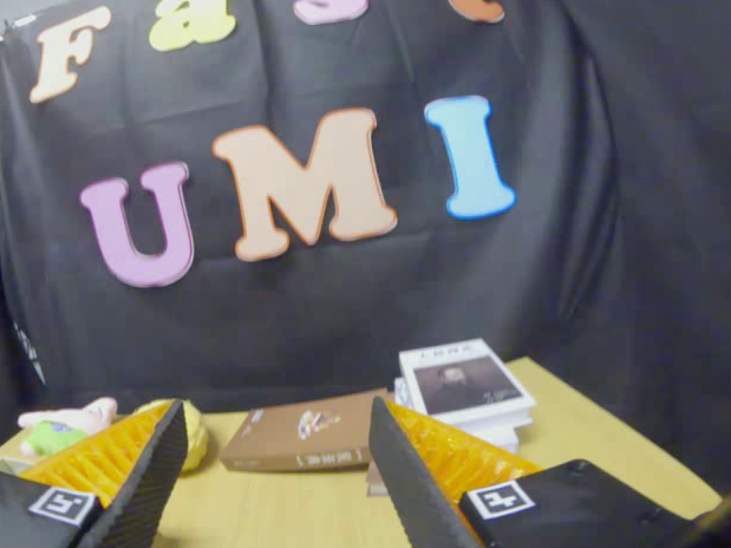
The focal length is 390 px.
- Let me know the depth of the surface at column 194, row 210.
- 82.2 cm
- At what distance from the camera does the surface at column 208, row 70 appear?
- 75.9 cm
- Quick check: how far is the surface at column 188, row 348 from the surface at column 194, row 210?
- 39.6 cm
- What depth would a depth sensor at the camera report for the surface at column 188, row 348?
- 87.7 cm
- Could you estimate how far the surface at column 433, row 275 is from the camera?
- 87.7 cm
